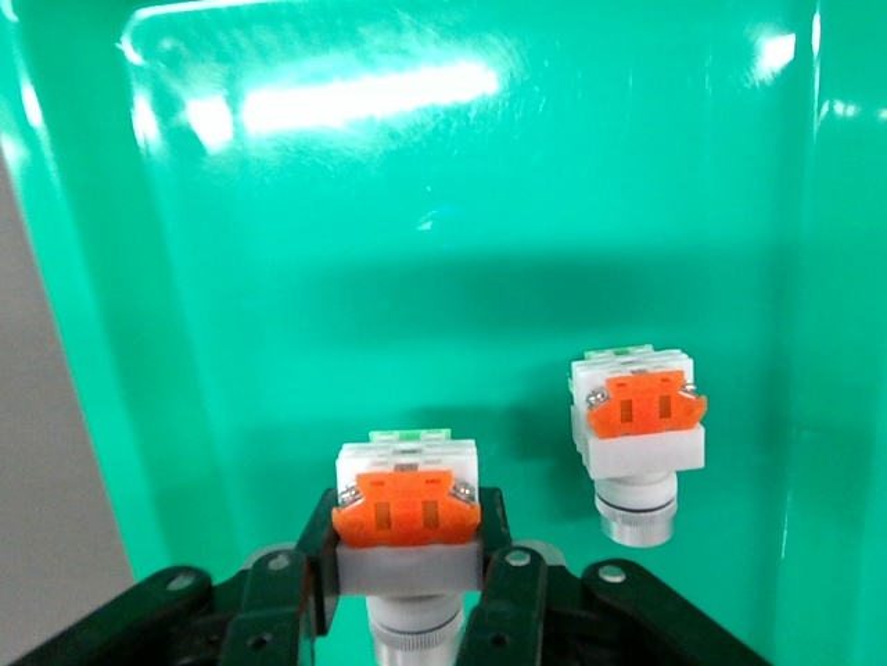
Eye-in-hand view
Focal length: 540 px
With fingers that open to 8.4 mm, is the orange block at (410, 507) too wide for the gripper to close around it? Yes.
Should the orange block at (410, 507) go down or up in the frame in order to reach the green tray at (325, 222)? Up.
